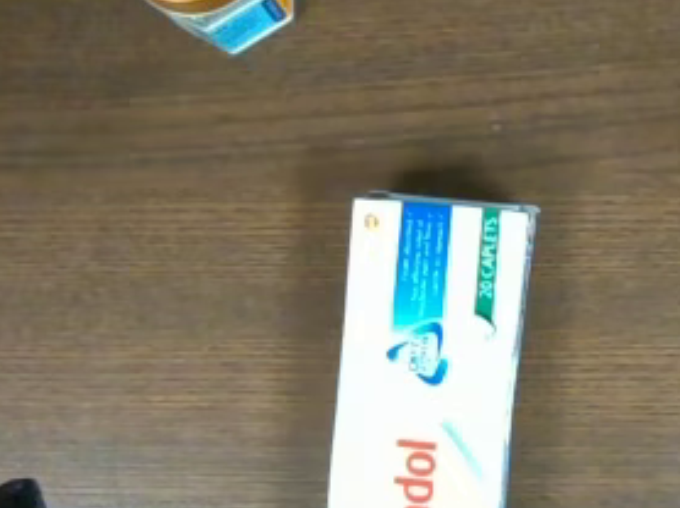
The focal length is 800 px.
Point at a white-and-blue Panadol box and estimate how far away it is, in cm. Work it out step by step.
Position in the image: (439, 250)
Edges: (338, 405), (509, 421)
Size in pixels = sqrt((509 - 338)**2 + (421 - 405)**2) = 172 px
True size ~ 4.8 cm
Distance = focal length * true size / size in pixels = 800 * 4.8 / 172 = 22.3 cm
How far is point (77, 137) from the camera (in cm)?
26.0
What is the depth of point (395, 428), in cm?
22.2
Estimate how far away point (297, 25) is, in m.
0.258
